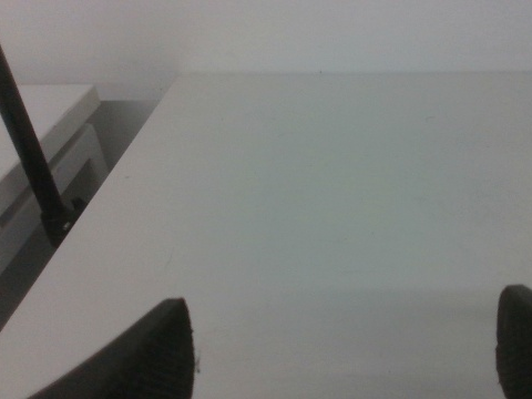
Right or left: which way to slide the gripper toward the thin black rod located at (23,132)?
left
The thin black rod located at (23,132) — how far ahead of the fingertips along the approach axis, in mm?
around 288 mm
